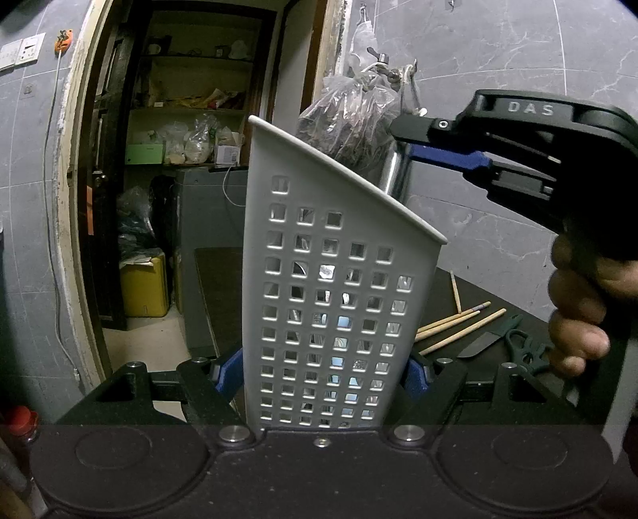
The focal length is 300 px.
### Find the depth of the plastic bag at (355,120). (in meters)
0.520 m.

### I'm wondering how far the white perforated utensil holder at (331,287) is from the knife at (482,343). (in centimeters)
29.1 cm.

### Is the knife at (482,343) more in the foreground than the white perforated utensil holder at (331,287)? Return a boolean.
False

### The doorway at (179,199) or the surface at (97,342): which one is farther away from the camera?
The doorway at (179,199).

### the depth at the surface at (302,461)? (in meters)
0.048 m.

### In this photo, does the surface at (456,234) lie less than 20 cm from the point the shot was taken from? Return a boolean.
False

